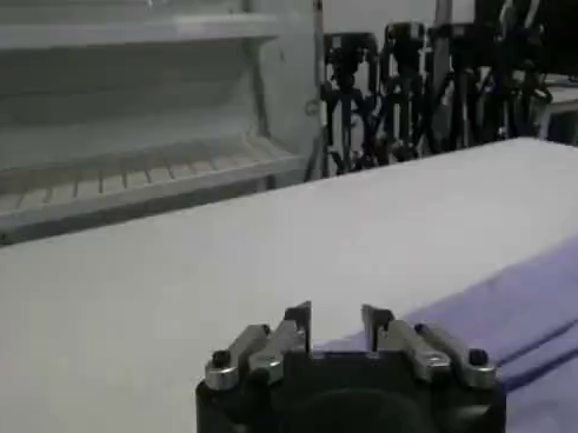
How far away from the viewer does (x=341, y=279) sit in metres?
0.45

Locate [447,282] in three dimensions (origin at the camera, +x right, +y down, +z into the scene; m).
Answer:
(0.177, 0.074, 0.420)

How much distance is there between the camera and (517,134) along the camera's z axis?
154.1 centimetres

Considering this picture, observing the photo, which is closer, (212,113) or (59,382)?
(59,382)

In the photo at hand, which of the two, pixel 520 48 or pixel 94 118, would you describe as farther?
pixel 520 48

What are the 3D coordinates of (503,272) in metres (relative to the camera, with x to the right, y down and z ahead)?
(0.238, 0.062, 0.415)

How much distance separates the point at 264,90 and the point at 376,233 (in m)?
0.99

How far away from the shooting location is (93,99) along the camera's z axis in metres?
1.21

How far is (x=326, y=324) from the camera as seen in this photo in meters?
0.38

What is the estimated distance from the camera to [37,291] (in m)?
0.48

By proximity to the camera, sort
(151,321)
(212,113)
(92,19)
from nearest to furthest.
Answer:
(151,321), (92,19), (212,113)

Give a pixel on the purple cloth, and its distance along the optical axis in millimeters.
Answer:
(573, 306), 347 millimeters

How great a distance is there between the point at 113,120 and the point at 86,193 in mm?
362

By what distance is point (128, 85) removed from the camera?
123.7 cm

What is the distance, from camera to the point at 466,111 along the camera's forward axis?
4.809 feet

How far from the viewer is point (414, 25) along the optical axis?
4.384ft

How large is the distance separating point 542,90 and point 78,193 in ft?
5.44

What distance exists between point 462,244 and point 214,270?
0.32 m
